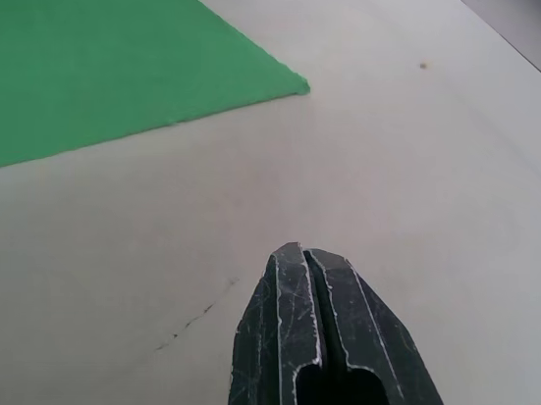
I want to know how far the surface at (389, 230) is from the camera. 13.8 cm.
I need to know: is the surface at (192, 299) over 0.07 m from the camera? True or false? True
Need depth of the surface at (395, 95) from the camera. Around 17.7 cm.
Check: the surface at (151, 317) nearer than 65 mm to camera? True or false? False
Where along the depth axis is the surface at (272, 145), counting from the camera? Depth: 14.9 cm.
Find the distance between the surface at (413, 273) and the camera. I'd say 13.1 cm.
